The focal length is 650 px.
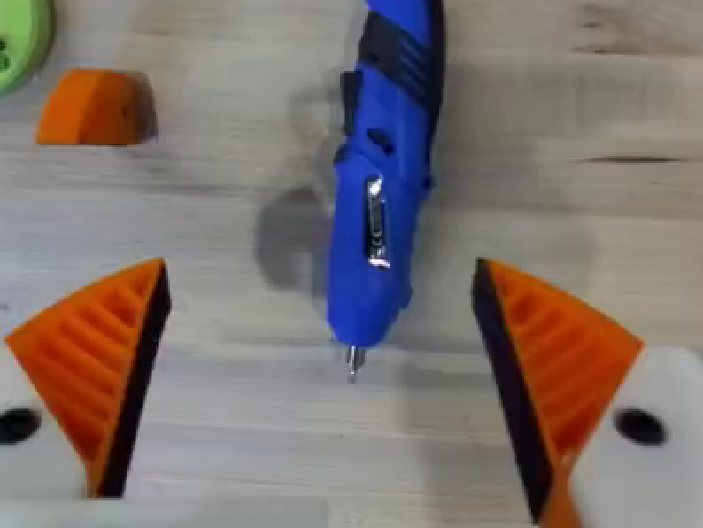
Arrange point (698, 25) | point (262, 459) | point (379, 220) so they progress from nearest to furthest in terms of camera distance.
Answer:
1. point (379, 220)
2. point (698, 25)
3. point (262, 459)

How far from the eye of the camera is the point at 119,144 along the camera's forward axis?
0.341 meters

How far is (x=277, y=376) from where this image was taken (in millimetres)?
404

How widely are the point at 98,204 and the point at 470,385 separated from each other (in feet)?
0.826

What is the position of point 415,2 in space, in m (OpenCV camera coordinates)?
(0.032, -0.133, 0.329)

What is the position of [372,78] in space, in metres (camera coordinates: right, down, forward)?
(0.011, -0.097, 0.337)

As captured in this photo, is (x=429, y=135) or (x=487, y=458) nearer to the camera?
(x=429, y=135)

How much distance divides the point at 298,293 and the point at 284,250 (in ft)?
0.090

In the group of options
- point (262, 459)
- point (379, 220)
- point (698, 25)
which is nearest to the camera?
point (379, 220)

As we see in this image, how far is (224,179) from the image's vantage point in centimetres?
38.0

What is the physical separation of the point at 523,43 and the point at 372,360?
0.673 feet

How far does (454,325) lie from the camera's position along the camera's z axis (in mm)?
399

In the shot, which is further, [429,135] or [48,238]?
[48,238]

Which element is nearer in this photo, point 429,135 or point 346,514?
point 429,135

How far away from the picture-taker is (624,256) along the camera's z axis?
1.287ft

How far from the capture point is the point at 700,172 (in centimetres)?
38.4

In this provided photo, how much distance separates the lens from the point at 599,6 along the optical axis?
1.198ft

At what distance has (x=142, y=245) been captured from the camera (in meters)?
0.386

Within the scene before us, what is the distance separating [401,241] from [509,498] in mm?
192

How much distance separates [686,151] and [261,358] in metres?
0.278

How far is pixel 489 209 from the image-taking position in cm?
38.6

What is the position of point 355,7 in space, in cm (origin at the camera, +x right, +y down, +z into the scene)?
(0.2, -14.4, 36.3)

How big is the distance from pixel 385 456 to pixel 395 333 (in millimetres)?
81
